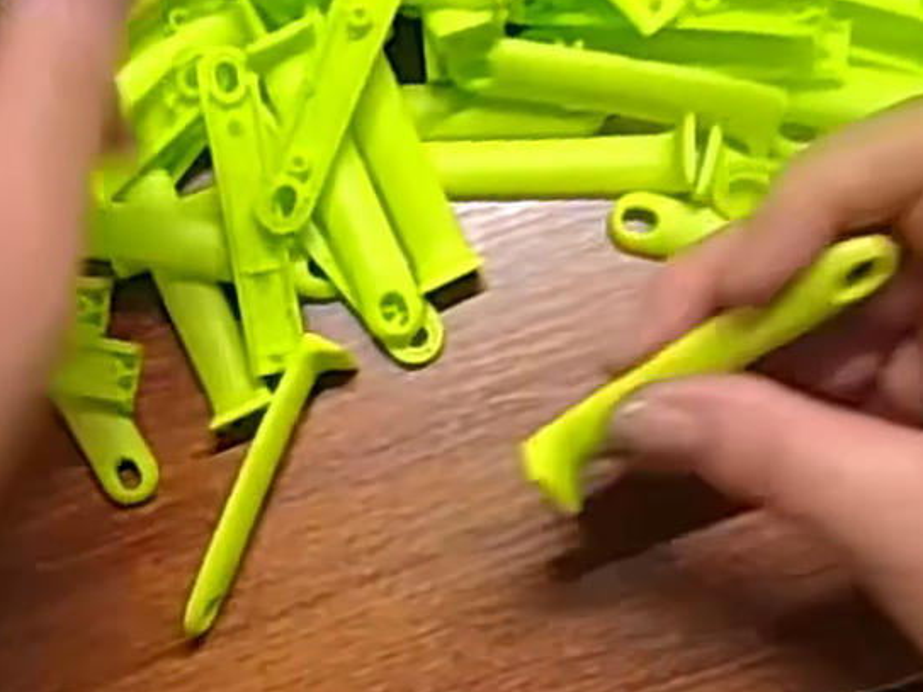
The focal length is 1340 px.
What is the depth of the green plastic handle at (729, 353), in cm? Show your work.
Opposite edges: (534, 488), (879, 234)
True span ≈ 8.3 cm
Apparent span = √((879 − 534)² + (488 − 234)²) = 428 px
Distance from the camera = focal length × true span / apparent span = 1340 × 8.3 / 428 = 26.0 cm
